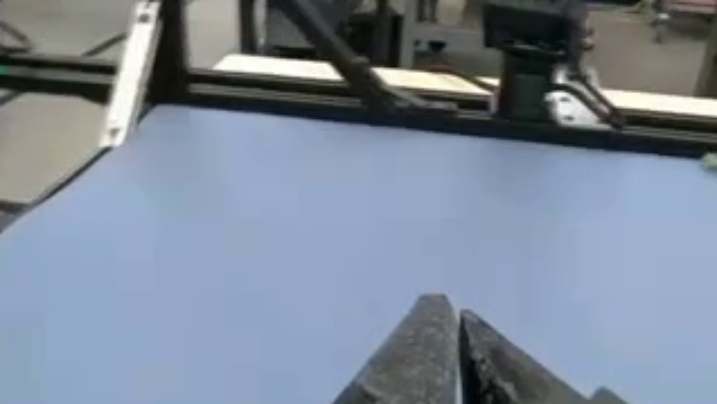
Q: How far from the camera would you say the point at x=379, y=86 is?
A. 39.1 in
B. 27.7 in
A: B
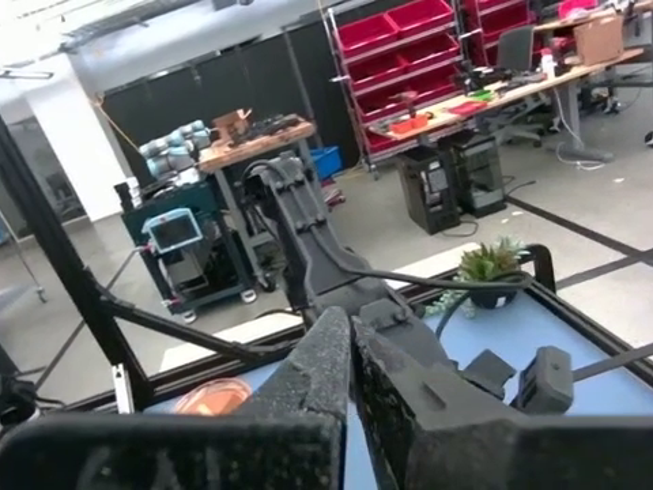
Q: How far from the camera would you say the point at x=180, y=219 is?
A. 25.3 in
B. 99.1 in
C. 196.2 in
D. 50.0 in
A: B
